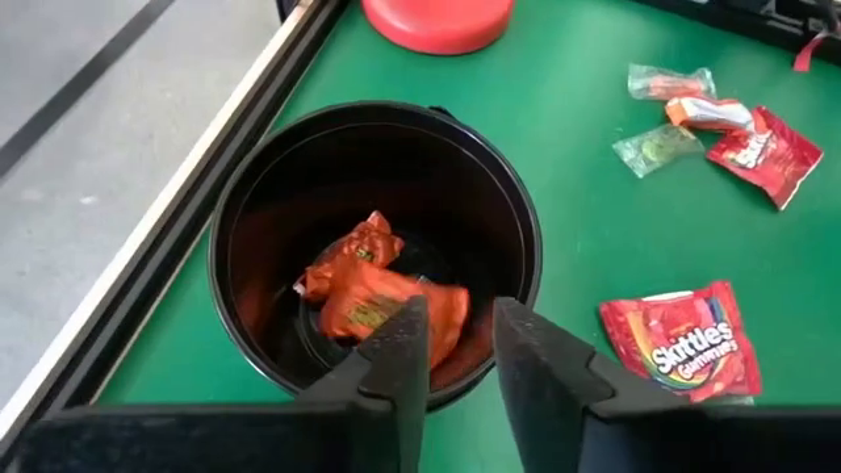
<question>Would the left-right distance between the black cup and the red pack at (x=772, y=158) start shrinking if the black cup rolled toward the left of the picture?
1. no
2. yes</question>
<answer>1. no</answer>
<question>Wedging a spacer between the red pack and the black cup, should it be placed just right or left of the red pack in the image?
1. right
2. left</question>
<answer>2. left</answer>
